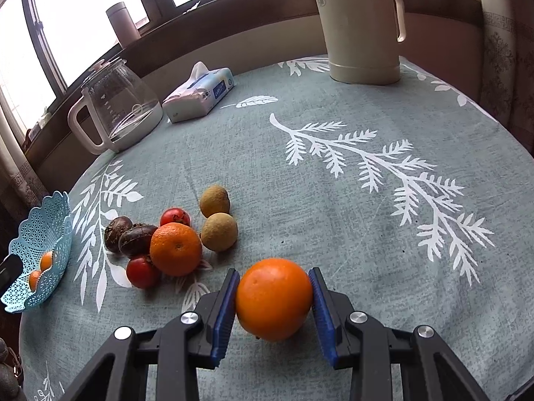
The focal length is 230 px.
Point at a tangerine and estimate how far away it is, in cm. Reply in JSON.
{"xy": [274, 292], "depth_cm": 9.5}
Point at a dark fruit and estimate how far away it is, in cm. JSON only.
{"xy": [119, 224], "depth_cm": 19.7}
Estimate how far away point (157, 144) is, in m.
0.32
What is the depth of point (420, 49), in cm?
43.6
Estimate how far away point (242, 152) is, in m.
0.24
